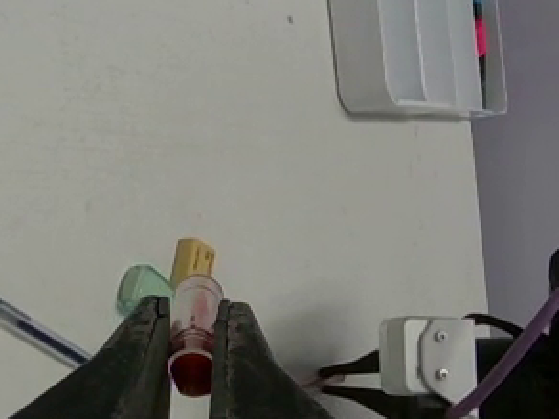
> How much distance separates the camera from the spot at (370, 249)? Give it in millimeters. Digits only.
646
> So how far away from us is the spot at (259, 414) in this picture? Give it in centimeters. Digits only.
8.6
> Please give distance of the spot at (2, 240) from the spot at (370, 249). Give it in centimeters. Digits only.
37.4
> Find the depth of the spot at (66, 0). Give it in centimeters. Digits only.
37.6
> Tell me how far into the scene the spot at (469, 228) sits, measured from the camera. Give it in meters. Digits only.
0.862
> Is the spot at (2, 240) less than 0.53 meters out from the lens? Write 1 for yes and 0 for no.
1
